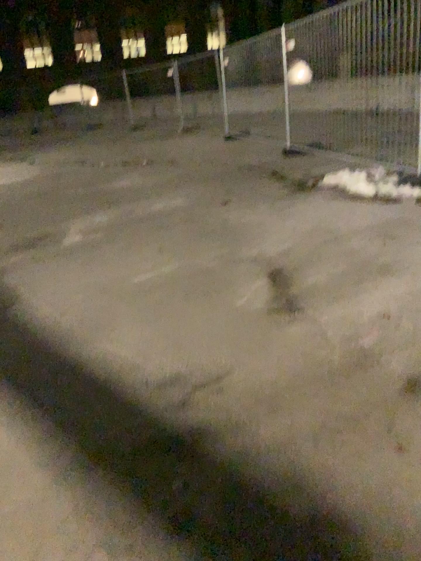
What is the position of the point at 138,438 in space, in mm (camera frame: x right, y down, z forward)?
(-304, 699, 1986)

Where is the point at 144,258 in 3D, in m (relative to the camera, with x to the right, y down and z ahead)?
(-0.55, -0.13, 3.92)

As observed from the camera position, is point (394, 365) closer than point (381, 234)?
Yes

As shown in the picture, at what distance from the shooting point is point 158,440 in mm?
1966

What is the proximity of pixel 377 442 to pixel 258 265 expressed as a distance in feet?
6.01

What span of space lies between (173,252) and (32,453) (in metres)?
2.28

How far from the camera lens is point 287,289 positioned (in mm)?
3074

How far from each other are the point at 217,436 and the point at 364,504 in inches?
24.5

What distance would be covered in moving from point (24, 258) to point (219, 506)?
3.40 metres

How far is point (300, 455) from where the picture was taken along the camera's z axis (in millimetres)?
1815

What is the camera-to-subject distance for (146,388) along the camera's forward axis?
2.29 meters

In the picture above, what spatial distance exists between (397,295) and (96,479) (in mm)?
2003

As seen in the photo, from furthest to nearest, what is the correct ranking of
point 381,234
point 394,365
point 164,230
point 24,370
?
point 164,230, point 381,234, point 24,370, point 394,365

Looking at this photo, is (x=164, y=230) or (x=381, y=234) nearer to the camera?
(x=381, y=234)

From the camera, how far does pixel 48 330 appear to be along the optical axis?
9.56ft

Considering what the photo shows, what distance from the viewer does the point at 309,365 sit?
233 centimetres

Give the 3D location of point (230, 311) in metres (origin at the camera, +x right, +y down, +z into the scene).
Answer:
(0.13, 0.23, 2.90)

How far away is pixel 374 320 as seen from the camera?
8.62 ft

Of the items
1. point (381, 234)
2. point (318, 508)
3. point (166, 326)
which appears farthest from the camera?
point (381, 234)

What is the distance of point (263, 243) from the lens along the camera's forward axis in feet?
12.9

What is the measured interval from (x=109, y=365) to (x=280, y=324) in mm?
989

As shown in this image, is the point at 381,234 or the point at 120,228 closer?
the point at 381,234

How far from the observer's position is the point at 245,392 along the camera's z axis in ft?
7.21
